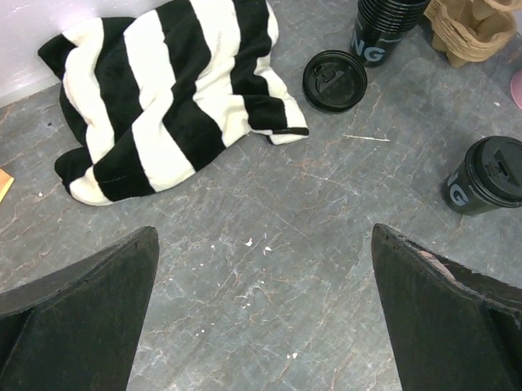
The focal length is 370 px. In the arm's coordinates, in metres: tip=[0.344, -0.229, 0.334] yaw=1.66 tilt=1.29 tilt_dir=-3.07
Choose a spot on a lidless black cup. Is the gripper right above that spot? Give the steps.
Lidless black cup: pixel (391, 7)
Going straight down, the gripper lands at: (250, 309)
Gap right in the image ≈ 0.174 m
Gap up in the image ≈ 0.349 m
Image right, in the arm's axes = (cos(yaw), sin(yaw)) = (cos(1.66), sin(1.66)) = (-0.089, 0.996)
Image up, in the arm's axes = (-sin(yaw), cos(yaw)) = (-0.996, -0.089)
Move = gap right × image right + gap up × image up = 0.174 × (-0.089, 0.996) + 0.349 × (-0.996, -0.089) = (-0.363, 0.142) m
New position = tip + move = (0.344, -0.229) + (-0.363, 0.142) = (-0.019, -0.087) m
Length of the move = √((-0.363)² + 0.142²) = 0.390 m
Lined up (within 0.02 m)? 0.390 ≥ 0.02, so no
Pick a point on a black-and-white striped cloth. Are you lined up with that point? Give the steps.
Black-and-white striped cloth: pixel (175, 87)
Going straight down, the gripper lands at: (250, 309)
Gap right in the image ≈ -0.098 m
Gap up in the image ≈ 0.263 m
Image right, in the arm's axes = (cos(yaw), sin(yaw)) = (cos(1.66), sin(1.66)) = (-0.089, 0.996)
Image up, in the arm's axes = (-sin(yaw), cos(yaw)) = (-0.996, -0.089)
Move = gap right × image right + gap up × image up = -0.098 × (-0.089, 0.996) + 0.263 × (-0.996, -0.089) = (-0.253, -0.121) m
New position = tip + move = (0.344, -0.229) + (-0.253, -0.121) = (0.091, -0.350) m
Length of the move = √((-0.253)² + (-0.121)²) = 0.280 m
Lined up (within 0.02 m)? 0.280 ≥ 0.02, so no
